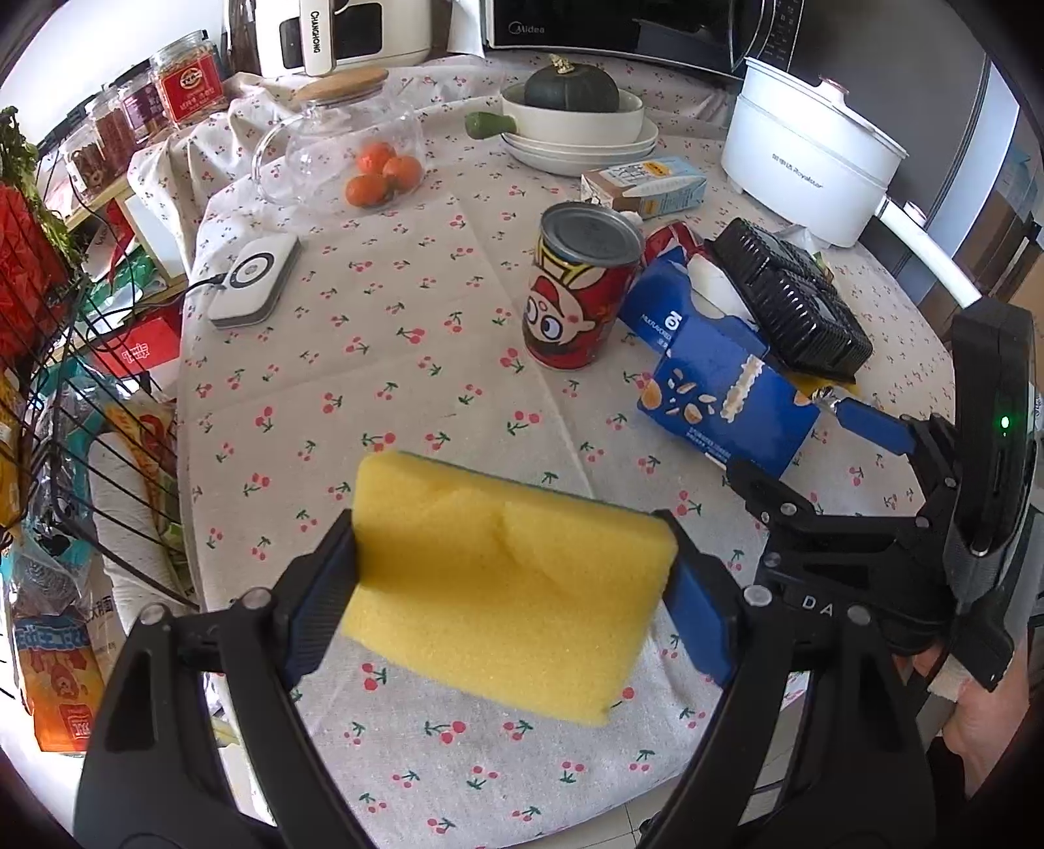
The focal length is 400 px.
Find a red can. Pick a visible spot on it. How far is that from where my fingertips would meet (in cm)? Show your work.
Where the fingertips would meet: at (504, 515), depth ≈ 13.1 cm
Red can: at (588, 249), depth ≈ 16.7 cm
Ahead = object depth − fingertip depth = 16.7 − 13.1 = 3.6 cm
Right of the fingertips ≈ 3.8 cm
Down from the fingertips ≈ -10.7 cm
Total distance = √(ahead² + right² + down²) = √(3.6² + 3.8² + (-10.7)²) = 11.9 cm
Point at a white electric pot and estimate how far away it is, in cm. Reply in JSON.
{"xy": [799, 175], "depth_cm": 28.4}
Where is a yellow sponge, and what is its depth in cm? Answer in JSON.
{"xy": [513, 593], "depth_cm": 9.0}
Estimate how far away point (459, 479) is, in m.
0.097
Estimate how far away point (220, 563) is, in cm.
16.4
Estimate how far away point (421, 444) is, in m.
0.207
